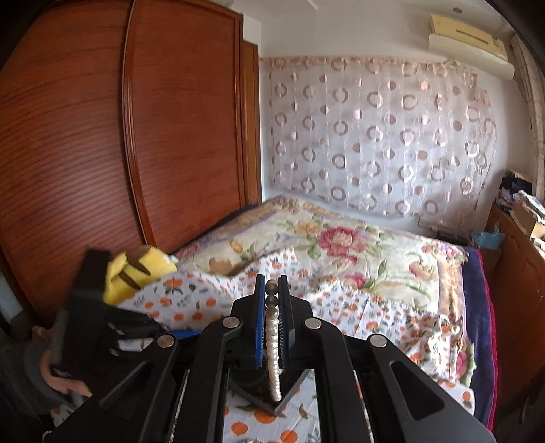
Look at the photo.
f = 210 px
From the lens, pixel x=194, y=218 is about 43 inches away.
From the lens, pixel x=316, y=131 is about 73 inches away.
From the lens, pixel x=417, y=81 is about 44 inches away.
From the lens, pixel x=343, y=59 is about 54 inches away.
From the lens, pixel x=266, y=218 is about 48 inches away.
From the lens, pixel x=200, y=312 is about 14 inches away.
